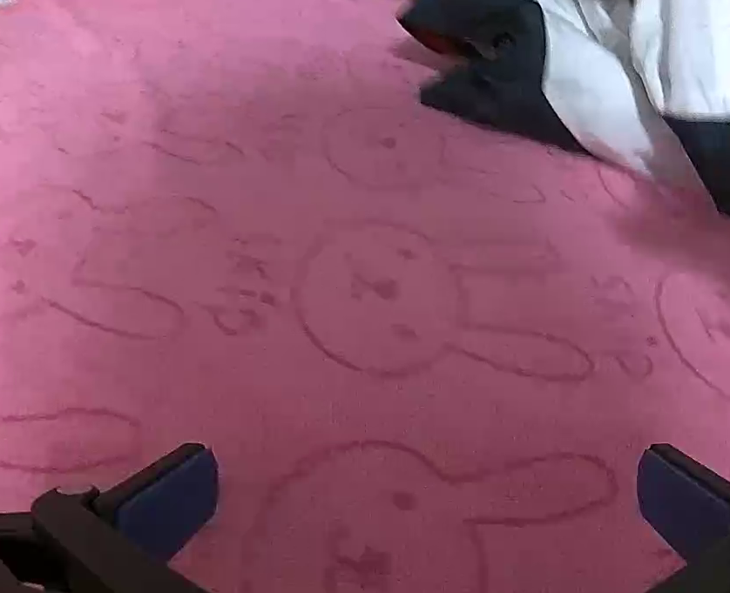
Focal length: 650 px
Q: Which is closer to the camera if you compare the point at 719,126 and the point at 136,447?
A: The point at 136,447.
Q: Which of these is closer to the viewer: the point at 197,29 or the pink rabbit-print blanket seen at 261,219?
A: The pink rabbit-print blanket seen at 261,219.
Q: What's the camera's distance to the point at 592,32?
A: 288 mm.
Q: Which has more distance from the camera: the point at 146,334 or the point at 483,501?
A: The point at 146,334.
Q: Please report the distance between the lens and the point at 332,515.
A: 161 mm.
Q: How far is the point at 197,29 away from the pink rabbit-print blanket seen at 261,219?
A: 216 mm.
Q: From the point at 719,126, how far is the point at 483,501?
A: 193 mm.
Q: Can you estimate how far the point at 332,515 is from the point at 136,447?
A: 57 mm.
